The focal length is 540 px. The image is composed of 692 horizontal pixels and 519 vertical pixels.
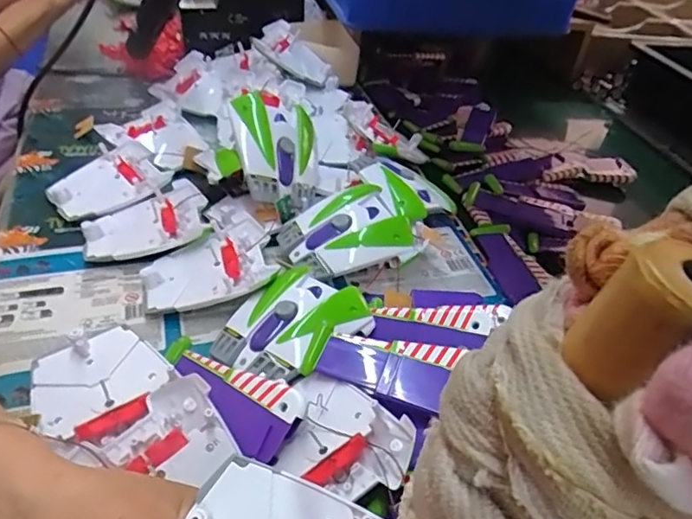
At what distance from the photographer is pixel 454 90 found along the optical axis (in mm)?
864

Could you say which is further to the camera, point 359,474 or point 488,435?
point 359,474

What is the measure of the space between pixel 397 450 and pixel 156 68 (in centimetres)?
68.4

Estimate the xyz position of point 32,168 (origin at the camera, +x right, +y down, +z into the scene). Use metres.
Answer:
(-0.333, -0.096, 0.607)

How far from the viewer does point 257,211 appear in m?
0.543

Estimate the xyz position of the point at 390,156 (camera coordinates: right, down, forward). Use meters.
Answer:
(0.050, -0.113, 0.610)

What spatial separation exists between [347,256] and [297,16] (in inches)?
19.85

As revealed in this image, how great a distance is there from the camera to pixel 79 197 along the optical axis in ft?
1.777

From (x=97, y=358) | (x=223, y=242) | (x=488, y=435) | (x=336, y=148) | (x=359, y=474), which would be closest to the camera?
(x=488, y=435)

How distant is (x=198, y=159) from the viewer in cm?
56.4

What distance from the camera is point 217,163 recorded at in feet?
1.747

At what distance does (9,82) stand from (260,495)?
2.951 feet

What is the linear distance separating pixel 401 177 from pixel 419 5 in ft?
1.289

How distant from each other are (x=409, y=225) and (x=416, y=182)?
7.2 centimetres

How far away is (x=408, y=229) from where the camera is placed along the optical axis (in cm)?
49.4

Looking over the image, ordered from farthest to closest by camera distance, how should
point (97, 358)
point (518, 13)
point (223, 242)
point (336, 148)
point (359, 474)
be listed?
point (518, 13), point (336, 148), point (223, 242), point (97, 358), point (359, 474)

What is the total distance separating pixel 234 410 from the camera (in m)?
0.354

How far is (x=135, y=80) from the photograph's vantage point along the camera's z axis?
30.15 inches

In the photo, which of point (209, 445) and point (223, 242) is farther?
point (223, 242)

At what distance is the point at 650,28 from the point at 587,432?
118.9cm

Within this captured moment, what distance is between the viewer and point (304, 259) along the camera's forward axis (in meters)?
0.485

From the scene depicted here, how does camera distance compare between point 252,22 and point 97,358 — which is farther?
point 252,22

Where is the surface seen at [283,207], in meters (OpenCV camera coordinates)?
(-0.058, -0.049, 0.520)
